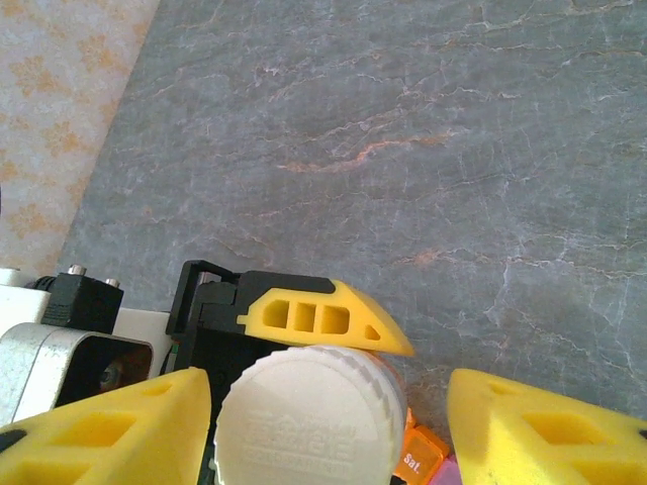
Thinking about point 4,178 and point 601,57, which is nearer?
point 601,57

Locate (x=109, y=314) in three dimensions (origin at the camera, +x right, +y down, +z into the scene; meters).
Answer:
(-0.072, 0.025, 0.129)

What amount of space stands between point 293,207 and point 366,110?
116 millimetres

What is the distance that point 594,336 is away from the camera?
25.0 cm

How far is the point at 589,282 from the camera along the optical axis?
256 mm

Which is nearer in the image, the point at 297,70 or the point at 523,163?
the point at 523,163

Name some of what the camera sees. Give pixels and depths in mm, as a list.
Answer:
- cap (308, 414): 86 mm

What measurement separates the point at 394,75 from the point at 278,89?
137mm

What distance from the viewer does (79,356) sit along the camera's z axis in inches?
4.11

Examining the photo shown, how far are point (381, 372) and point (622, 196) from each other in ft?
0.803

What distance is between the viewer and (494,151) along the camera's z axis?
11.91 inches

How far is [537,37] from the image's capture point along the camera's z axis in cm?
30.1

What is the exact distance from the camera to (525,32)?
306mm

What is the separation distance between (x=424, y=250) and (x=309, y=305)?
185mm

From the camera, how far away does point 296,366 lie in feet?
0.296

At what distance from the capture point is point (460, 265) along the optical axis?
0.301m

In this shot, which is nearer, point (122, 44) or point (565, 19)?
point (565, 19)

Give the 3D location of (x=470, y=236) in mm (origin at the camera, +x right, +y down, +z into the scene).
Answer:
(109, -2, 301)
